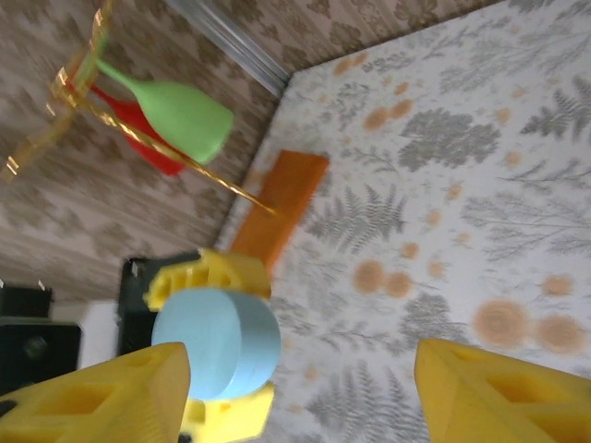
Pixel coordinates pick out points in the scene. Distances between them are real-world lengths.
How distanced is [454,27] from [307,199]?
31.4 cm

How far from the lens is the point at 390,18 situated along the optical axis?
0.567m

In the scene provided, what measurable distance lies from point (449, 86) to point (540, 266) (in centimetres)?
25.9

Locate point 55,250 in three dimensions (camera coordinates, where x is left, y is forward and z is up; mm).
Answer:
(402, 591, -49)

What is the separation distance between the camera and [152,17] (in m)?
0.654

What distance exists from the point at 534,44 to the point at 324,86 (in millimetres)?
347

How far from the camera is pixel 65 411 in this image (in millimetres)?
68

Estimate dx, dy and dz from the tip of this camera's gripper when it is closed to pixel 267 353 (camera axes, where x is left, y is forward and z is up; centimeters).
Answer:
(1.2, 3.4, -1.1)

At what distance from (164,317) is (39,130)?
57.7cm

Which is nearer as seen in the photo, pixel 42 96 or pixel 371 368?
pixel 371 368

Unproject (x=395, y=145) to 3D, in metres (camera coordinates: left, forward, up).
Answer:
(-0.129, 0.475, 0.100)

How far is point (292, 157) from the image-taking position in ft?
1.979

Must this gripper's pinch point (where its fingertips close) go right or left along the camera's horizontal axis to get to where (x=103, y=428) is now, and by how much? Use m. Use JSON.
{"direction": "left", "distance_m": 0.032}

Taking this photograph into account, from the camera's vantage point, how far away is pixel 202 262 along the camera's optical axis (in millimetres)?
168

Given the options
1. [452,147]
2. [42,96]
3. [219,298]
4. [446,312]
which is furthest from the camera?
[42,96]

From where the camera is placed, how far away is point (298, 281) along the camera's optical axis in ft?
1.622

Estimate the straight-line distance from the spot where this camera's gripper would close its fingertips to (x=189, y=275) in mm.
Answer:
93

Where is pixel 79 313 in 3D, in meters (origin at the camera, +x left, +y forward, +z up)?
(0.116, 0.191, -0.049)

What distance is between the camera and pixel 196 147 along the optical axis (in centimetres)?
46.1

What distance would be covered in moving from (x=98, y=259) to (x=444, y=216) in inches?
22.57

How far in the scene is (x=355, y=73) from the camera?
2.000ft

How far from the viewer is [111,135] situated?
2.067ft

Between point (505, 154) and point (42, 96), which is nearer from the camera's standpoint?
point (505, 154)

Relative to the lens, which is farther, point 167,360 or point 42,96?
point 42,96

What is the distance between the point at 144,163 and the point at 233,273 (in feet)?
1.932

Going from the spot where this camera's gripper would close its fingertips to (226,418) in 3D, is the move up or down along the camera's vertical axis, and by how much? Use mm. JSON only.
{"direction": "down", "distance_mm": 41}

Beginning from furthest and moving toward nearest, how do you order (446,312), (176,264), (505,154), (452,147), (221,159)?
(221,159)
(452,147)
(505,154)
(446,312)
(176,264)
